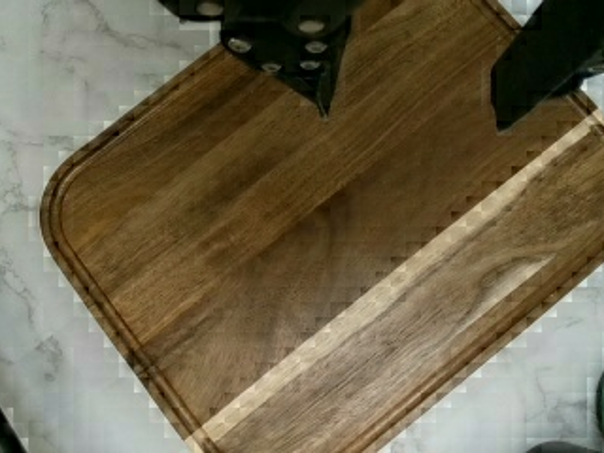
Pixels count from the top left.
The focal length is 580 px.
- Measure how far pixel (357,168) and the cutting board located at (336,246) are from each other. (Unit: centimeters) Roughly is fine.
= 6
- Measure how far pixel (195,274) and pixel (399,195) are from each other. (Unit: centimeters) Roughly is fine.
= 16
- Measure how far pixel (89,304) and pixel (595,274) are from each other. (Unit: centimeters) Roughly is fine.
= 38
